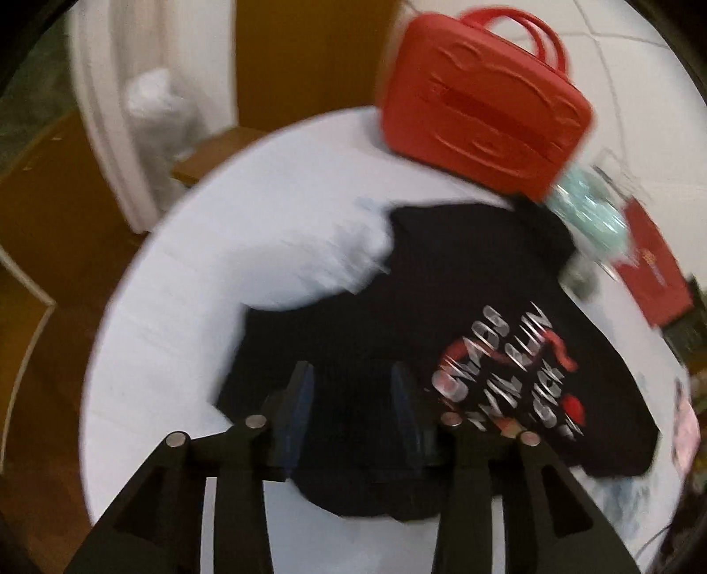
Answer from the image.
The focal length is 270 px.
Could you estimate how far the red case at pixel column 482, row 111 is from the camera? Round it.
25 centimetres
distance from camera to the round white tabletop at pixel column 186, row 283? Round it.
22 centimetres
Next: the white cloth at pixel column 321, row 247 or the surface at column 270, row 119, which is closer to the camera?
The white cloth at pixel column 321, row 247
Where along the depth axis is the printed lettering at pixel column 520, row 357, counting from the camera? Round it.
23 centimetres
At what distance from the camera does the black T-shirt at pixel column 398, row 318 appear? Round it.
23 centimetres
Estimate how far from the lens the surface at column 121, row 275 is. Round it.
92 centimetres
